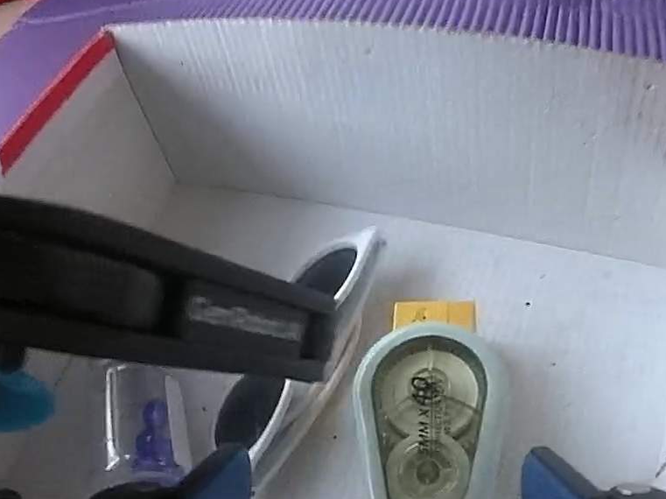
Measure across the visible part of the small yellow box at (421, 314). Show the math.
Actual span ≈ 3.3 cm
Endpoints: (391, 314), (477, 315)
Apparent span = sqrt((477 - 391)^2 + (315 - 314)^2) = 86 px
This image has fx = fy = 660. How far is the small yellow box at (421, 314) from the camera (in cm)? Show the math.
Depth = focal length * actual span / apparent span = 660 * 3.3 / 86 = 25.3 cm
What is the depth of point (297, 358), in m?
0.14
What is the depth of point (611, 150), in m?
0.24
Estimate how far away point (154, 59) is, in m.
0.28
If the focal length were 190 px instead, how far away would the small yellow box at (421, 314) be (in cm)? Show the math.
Depth = focal length * actual span / apparent span = 190 * 3.3 / 86 = 7.3 cm
